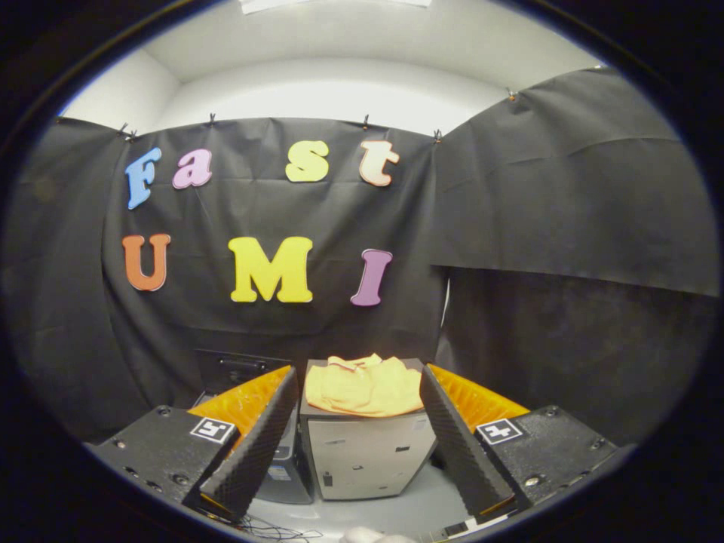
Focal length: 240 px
(1) Find the depth of the spot at <497, 342>.
Solution: 727 millimetres
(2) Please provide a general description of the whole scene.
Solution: A wide-angle view shows a two-fingered gripper in front of a room hung with dark curtains. Colorful letters are displayed on the curtain in two rows. Below them, a crumpled yellow-orange cloth lies on top of a pale-fronted cabinet.
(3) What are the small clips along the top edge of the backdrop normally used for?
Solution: Holding fabric in place
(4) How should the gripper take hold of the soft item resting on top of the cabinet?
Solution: It should pinch a raised fold of the fabric gently and lift it slowly.
